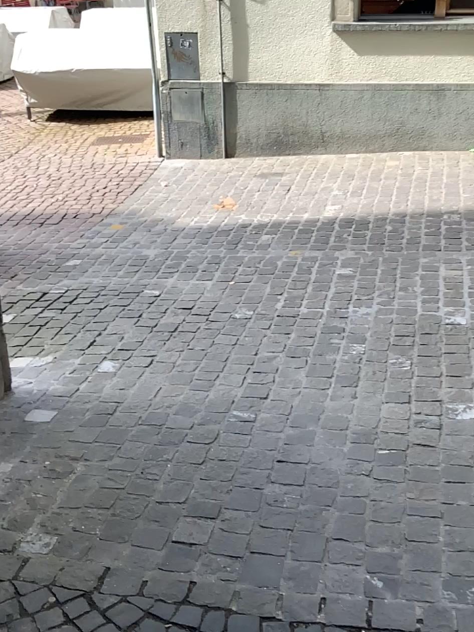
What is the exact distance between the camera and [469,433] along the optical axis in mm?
2838

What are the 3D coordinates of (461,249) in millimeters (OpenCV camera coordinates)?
(1335, -395, 4683)

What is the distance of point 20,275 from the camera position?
4767mm

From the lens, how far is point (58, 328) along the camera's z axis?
393cm

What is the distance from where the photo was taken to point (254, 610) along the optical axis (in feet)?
6.93

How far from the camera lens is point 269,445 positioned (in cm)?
285

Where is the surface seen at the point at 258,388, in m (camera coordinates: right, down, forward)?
(0.09, 0.29, 3.24)

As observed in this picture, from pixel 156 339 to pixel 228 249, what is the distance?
133 cm

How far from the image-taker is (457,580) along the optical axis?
85.4 inches

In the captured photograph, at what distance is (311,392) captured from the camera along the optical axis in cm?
320

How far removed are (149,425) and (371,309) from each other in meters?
1.44

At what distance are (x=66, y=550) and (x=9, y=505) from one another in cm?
30

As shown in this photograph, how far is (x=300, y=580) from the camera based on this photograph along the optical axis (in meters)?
2.21

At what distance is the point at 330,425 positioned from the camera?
9.70 ft

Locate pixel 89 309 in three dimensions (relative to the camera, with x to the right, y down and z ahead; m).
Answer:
(-0.75, -0.03, 4.13)
